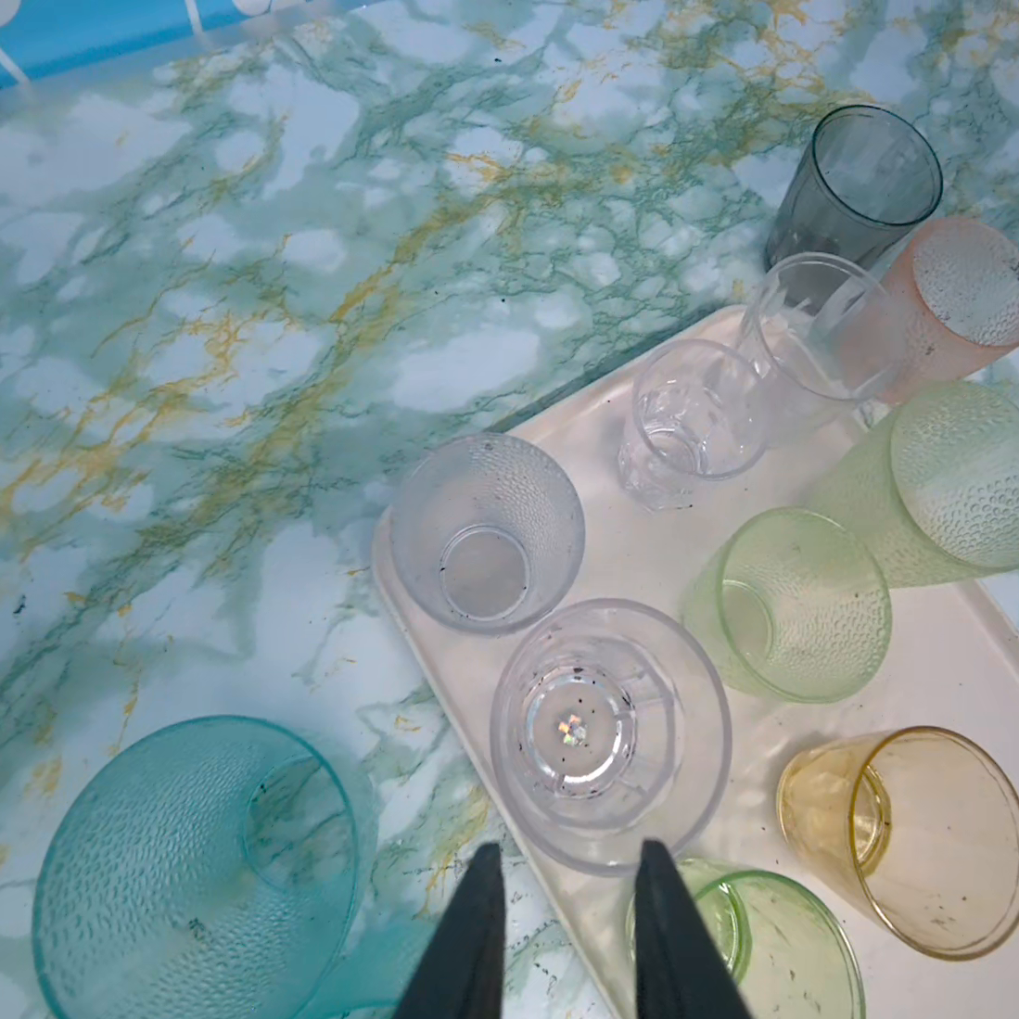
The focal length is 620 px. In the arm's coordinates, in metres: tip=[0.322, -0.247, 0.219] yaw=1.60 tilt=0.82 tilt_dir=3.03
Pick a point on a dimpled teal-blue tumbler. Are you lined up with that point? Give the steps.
Dimpled teal-blue tumbler: pixel (197, 887)
Spot straight below the gripper: (499, 795)
Offset right in the picture: about -0.111 m
Offset up in the picture: about -0.026 m
Picture right, in the arm's axes = (cos(yaw), sin(yaw)) = (cos(1.60), sin(1.60)) = (-0.029, 1.000)
Picture up, in the arm's axes = (-sin(yaw), cos(yaw)) = (-1.000, -0.029)
Move = offset right * picture right + offset up * picture up = -0.111 * (-0.029, 1.000) + (-0.026) * (-1.000, -0.029) = (0.029, -0.110) m
Target = tip + move = (0.322, -0.247) + (0.029, -0.110) = (0.351, -0.357) m
Length of the move = sqrt(0.029^2 + (-0.110)^2) = 0.114 m
Lined up (within 0.02 m)? 0.114 >= 0.02, so no
